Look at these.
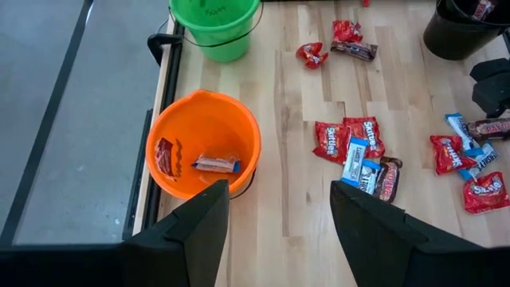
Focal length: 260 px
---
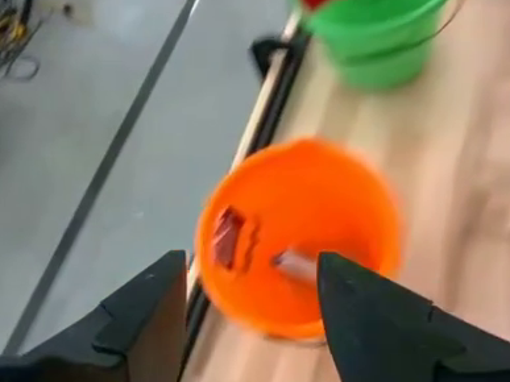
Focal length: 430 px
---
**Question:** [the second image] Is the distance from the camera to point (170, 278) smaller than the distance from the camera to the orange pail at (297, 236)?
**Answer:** Yes.

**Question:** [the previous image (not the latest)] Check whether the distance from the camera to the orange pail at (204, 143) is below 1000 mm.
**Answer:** Yes.

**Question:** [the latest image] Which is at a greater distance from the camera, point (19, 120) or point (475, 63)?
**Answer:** point (19, 120)

